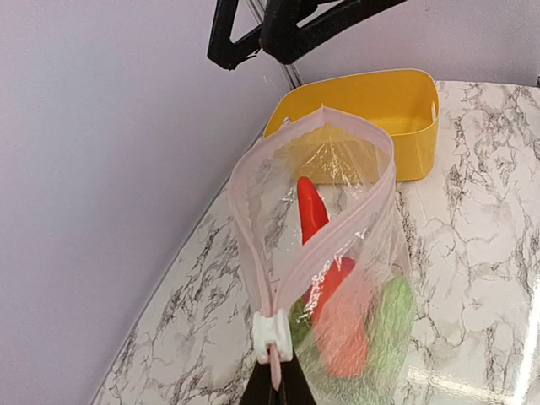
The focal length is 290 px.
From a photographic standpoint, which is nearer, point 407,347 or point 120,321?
point 407,347

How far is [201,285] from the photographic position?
1.692 ft

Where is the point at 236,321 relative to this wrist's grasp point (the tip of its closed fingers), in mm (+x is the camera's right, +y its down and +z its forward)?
(-64, 130, 342)

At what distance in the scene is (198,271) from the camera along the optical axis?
539 mm

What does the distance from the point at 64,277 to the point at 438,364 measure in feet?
2.01

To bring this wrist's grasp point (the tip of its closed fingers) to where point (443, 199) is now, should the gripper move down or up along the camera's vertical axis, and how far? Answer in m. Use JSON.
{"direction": "up", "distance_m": 0.067}

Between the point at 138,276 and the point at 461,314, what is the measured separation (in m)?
0.59

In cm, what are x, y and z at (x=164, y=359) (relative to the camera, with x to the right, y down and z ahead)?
(-20.0, 27.4, 44.0)

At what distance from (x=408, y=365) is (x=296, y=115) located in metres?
0.52

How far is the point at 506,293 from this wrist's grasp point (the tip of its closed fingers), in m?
0.36

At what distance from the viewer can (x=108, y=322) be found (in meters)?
0.49

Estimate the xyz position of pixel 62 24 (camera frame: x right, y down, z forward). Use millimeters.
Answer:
(-387, -334, 340)

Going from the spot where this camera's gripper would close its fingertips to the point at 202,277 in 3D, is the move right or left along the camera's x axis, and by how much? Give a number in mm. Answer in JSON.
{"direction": "left", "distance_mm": 140}

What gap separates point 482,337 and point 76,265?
657mm

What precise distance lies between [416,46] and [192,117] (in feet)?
1.92

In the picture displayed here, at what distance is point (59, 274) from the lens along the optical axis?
0.41m

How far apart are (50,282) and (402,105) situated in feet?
2.54

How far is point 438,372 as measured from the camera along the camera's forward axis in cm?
26.5

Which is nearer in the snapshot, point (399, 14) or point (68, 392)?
point (68, 392)

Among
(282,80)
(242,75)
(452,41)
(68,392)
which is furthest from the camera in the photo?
(282,80)

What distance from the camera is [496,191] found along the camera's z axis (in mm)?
363

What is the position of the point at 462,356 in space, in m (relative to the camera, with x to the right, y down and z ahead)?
(0.227, 0.179, 0.261)

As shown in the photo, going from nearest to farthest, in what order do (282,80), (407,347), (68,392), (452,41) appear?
(407,347) < (68,392) < (452,41) < (282,80)

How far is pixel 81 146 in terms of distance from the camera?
42.8 cm

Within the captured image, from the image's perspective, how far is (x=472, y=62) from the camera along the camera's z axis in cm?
52.7

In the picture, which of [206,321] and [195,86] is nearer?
[206,321]

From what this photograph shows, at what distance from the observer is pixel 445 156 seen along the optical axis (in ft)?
1.48
